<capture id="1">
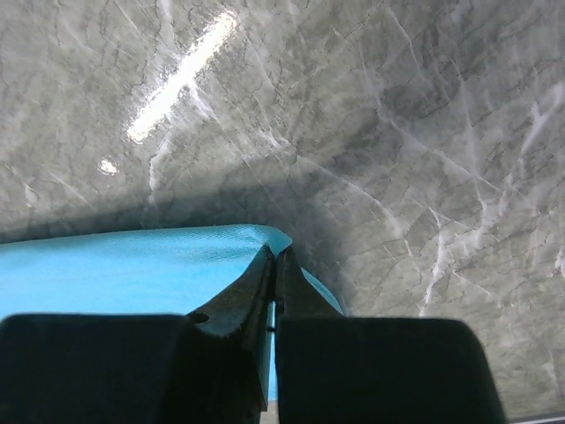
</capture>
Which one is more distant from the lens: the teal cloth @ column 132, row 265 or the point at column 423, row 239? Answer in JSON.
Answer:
{"value": "teal cloth @ column 132, row 265"}
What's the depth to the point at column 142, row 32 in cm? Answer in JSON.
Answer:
{"value_cm": 12.7}
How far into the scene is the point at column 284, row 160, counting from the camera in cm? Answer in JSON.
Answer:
{"value_cm": 15.3}
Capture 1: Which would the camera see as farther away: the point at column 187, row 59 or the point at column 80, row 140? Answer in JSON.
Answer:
{"value": "point at column 80, row 140"}
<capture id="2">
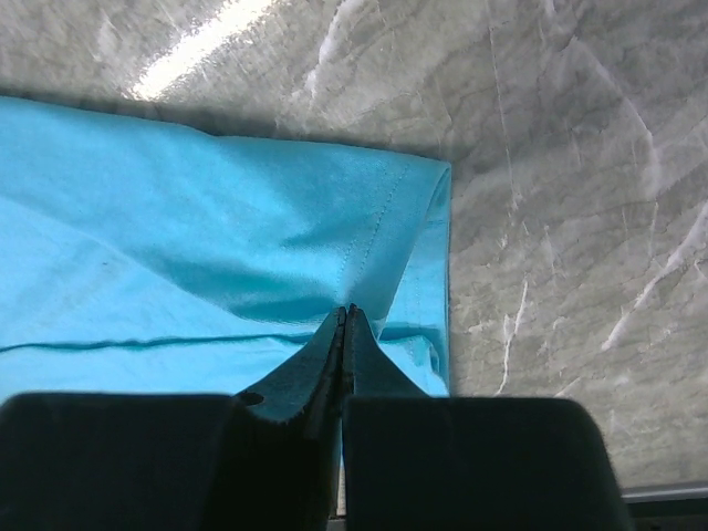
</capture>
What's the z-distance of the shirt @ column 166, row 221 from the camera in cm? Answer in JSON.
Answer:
{"value_cm": 18.9}
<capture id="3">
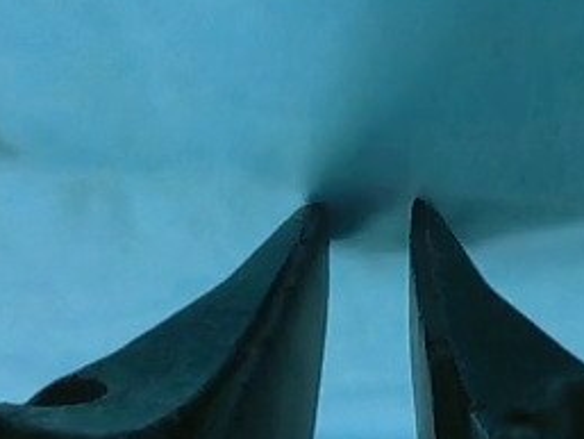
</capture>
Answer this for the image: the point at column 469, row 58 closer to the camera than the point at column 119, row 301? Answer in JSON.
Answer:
{"value": true}
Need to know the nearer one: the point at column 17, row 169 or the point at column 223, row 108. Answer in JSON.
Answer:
{"value": "point at column 223, row 108"}
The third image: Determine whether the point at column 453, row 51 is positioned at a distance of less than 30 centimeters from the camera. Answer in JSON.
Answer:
{"value": true}
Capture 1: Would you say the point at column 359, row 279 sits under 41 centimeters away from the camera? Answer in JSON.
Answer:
{"value": true}
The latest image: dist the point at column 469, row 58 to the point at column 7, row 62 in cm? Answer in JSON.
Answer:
{"value_cm": 6.9}
